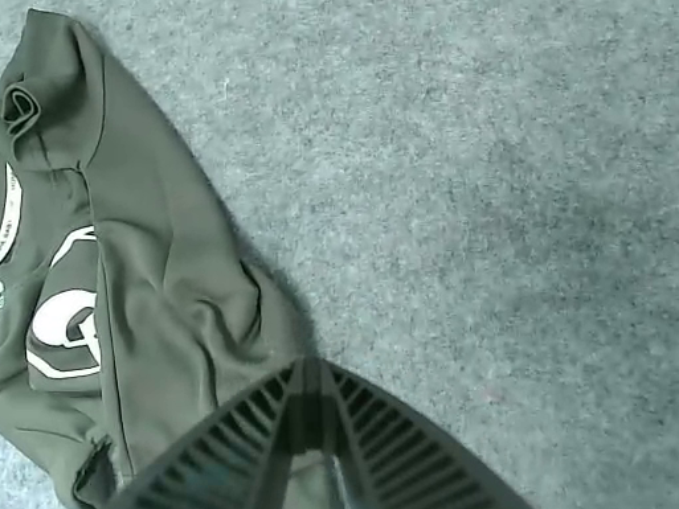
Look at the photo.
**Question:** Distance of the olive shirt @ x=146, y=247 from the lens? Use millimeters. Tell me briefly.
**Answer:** It's 326mm away.

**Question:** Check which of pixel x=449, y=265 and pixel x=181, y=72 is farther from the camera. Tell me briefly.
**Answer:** Pixel x=181, y=72 is further.

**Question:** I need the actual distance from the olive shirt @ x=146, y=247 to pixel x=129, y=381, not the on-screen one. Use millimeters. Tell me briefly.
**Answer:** 71mm or so.

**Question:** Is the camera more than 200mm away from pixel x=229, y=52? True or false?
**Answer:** True

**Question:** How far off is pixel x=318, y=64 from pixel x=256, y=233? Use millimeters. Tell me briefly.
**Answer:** Around 104mm.

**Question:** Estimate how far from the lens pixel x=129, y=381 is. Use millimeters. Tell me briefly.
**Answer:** That's 305mm.

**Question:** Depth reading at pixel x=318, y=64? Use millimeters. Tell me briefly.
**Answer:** 343mm from the camera.

